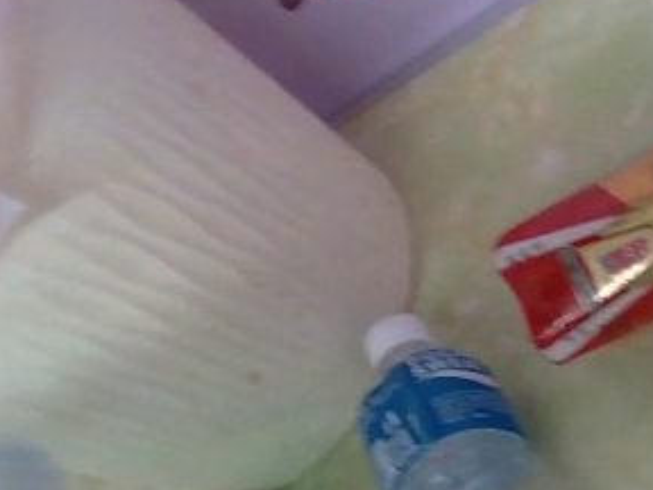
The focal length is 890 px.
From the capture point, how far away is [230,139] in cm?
40.8

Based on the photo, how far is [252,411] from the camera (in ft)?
1.376

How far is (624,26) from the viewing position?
0.441 m

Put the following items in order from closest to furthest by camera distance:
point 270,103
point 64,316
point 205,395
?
point 64,316 < point 205,395 < point 270,103

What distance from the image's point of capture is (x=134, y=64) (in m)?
0.377

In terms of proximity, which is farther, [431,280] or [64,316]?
[431,280]

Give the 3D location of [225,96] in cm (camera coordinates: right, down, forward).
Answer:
(-4.3, -6.5, 41.6)

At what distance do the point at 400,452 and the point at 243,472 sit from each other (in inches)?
5.05

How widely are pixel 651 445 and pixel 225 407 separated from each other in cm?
19.2

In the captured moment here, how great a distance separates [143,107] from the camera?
1.229 feet

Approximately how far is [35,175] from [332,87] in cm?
31.4

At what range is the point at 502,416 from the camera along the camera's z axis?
34.1cm

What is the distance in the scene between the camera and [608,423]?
1.139ft

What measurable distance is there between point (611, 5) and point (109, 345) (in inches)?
11.77

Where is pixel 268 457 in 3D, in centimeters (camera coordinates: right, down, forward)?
(-2.8, 10.5, 44.1)

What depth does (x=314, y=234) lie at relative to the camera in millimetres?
434

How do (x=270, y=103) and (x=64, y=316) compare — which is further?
(x=270, y=103)

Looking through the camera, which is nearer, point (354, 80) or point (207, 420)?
point (207, 420)

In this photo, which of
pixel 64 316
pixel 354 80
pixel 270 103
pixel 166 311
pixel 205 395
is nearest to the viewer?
pixel 64 316

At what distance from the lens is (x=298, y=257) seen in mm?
422

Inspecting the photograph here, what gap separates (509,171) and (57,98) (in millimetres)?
222

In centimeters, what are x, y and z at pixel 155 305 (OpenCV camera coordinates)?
(-6.8, 2.5, 37.3)

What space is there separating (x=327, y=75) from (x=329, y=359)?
24.0cm
